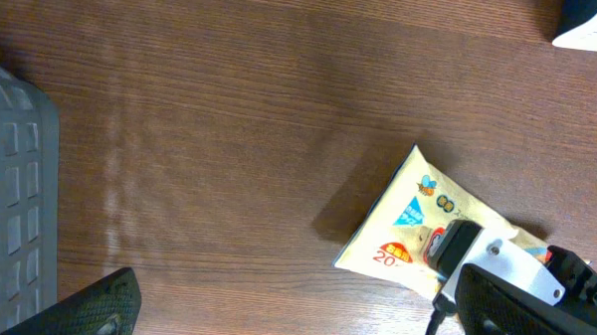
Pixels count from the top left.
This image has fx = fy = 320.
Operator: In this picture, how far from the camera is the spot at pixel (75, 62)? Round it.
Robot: Estimated at 0.29 meters.
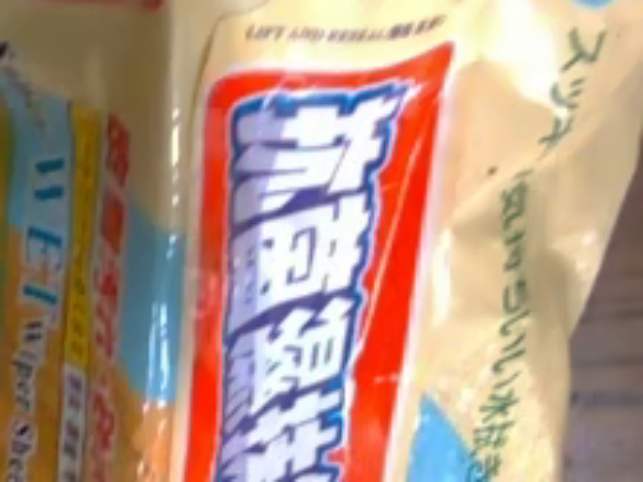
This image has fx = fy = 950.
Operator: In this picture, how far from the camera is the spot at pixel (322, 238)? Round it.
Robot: Estimated at 0.12 meters.
